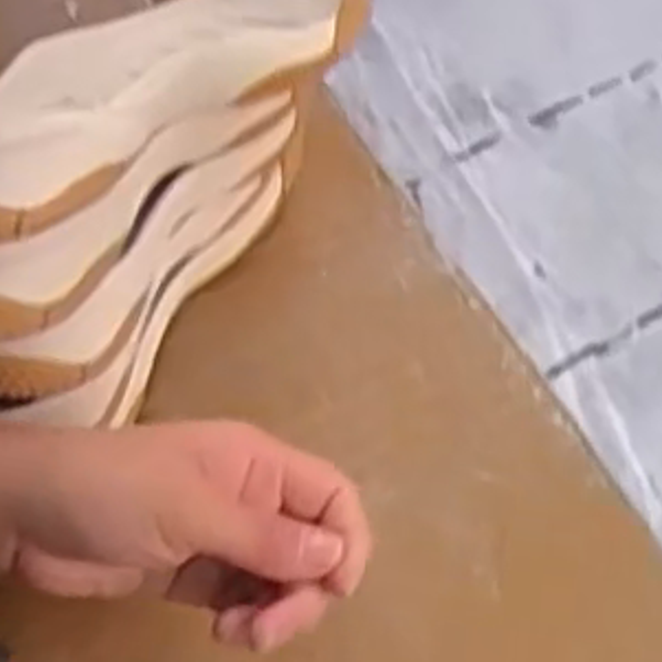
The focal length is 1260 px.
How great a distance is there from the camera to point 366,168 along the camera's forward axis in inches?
23.42

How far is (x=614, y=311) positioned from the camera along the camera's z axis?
23.21 inches

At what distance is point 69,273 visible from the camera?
16.59 inches

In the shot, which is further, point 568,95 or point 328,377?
point 568,95

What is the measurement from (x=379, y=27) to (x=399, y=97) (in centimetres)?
4.6

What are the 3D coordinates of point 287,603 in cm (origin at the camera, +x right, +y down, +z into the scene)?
(-1.3, 8.4, 39.8)

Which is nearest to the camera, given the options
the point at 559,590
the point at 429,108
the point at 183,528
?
the point at 183,528

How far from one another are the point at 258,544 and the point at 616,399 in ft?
0.752

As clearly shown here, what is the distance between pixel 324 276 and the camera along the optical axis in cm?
55.8

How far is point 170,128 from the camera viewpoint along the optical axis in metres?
0.444

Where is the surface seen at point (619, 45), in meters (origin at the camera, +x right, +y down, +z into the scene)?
(0.157, -0.156, 0.673)

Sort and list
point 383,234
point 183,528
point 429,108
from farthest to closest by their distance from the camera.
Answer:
1. point 429,108
2. point 383,234
3. point 183,528

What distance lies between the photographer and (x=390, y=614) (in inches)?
19.13

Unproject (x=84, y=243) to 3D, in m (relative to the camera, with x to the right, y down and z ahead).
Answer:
(-0.081, -0.029, 0.422)

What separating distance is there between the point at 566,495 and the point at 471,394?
0.191ft

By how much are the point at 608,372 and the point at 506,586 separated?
0.129 metres

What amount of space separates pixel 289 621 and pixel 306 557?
20mm

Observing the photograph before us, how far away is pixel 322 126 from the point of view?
584mm

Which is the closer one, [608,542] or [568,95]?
[608,542]

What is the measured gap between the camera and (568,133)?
2.128 feet

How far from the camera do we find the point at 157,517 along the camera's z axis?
0.389m

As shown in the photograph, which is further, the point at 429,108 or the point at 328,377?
the point at 429,108

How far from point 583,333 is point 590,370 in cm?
2.1
